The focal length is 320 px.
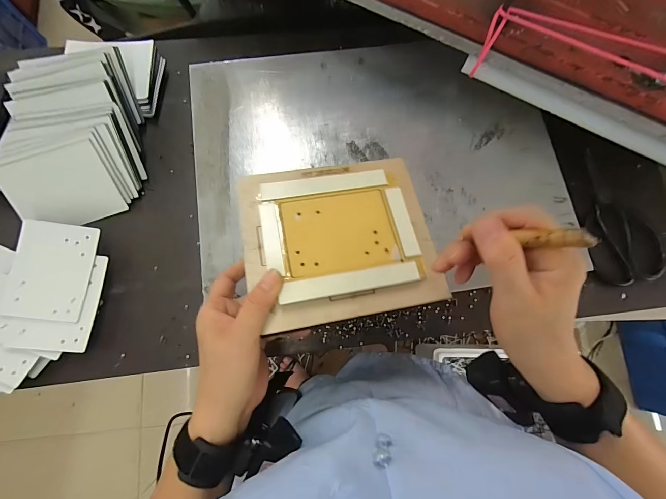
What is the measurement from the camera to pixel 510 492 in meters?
0.175

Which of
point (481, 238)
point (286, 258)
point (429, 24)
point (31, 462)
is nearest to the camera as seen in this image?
point (481, 238)

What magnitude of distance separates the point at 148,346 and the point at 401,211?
0.305 meters

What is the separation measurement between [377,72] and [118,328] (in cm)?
42.8

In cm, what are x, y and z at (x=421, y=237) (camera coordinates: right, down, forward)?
(8.5, -1.2, 30.6)

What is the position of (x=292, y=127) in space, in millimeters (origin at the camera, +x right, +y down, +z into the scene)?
(-48, -145, 382)

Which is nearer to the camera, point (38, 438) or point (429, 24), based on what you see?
point (429, 24)

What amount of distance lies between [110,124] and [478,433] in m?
0.449

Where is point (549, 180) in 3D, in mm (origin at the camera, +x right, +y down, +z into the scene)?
(252, -81, 373)

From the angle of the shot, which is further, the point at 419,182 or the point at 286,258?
the point at 419,182

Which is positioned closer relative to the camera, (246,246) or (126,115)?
(246,246)

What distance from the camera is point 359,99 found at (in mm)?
391

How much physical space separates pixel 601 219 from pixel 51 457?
1914mm

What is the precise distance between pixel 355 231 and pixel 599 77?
0.272 metres

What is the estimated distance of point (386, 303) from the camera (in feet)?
0.945

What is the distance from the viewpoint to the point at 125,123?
0.363 metres

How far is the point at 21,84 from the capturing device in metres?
0.357

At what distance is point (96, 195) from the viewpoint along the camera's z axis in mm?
365

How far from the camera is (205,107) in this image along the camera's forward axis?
0.383 meters

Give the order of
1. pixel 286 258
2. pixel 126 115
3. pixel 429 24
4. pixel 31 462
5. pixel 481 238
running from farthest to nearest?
pixel 31 462
pixel 126 115
pixel 429 24
pixel 286 258
pixel 481 238

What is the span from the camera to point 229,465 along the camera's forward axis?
0.856 ft

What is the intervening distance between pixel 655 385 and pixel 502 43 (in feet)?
5.206

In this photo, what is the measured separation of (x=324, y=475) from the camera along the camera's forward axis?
0.195 meters
